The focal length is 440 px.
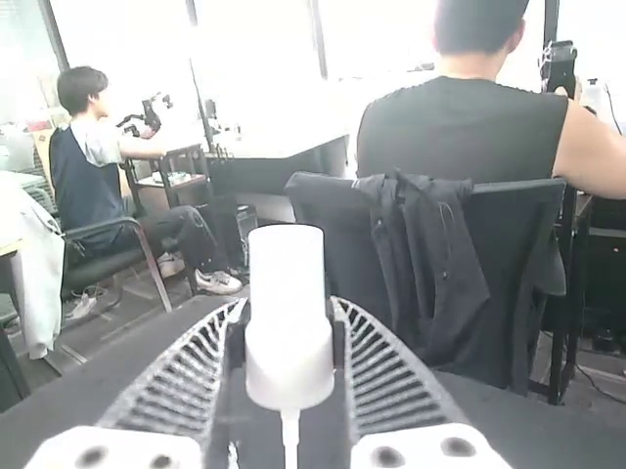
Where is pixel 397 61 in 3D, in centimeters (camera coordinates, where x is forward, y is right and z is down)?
(222.8, 44.8, -84.4)

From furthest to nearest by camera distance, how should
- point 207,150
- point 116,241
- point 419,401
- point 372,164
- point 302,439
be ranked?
point 207,150
point 116,241
point 372,164
point 302,439
point 419,401

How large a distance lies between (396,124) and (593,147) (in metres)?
0.28

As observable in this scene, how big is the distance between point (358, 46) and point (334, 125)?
1.411 ft

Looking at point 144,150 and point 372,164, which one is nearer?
point 372,164

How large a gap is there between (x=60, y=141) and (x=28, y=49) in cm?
118.6

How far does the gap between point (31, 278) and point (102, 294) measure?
799mm

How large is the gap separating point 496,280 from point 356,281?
9.11 inches

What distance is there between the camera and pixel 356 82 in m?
2.38

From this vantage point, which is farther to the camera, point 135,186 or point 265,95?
point 265,95

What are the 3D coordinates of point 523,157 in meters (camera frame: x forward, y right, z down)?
(0.650, 0.314, -0.105)

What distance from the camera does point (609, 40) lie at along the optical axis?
4.605 feet

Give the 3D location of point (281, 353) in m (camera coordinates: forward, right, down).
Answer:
(0.113, -0.007, 0.032)

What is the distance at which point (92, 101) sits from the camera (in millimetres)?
1832

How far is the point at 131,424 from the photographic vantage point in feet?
0.27

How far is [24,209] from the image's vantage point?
1525 millimetres

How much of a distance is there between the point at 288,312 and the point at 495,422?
1.467 ft

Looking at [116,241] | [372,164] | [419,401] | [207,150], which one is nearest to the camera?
[419,401]

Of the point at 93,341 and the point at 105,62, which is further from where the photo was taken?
the point at 105,62

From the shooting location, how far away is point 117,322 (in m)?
2.09

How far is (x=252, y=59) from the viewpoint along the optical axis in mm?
2731

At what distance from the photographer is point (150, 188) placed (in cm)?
228.5

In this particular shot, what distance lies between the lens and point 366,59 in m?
2.32
